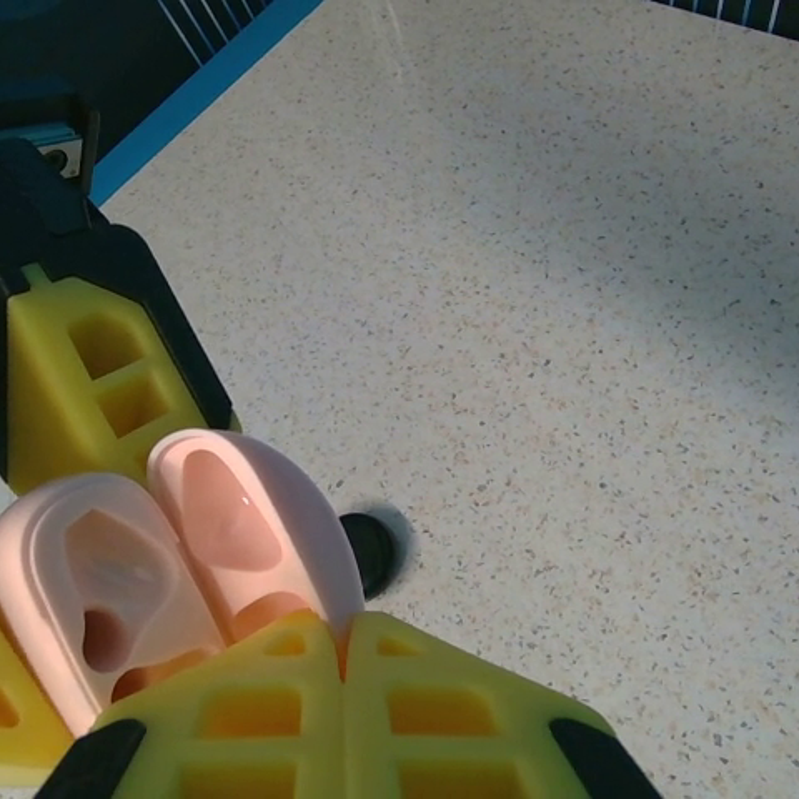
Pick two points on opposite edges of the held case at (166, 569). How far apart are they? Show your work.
Real span ≈ 4.5 cm
Endpoints: (5, 629), (332, 509)
Span in the image = √((332 − 5)² + (629 − 509)²) = 348 px
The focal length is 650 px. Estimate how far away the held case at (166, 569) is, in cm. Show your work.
Distance from the camera = focal length × real span ÷ span in the image = 650 × 4.5 ÷ 348 = 8.4 cm
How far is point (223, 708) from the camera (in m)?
0.071
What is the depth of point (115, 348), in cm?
10.6
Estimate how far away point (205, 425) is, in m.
0.108
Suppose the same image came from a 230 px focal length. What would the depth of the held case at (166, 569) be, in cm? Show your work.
Distance from the camera = focal length × real span ÷ span in the image = 230 × 4.5 ÷ 348 = 3.0 cm
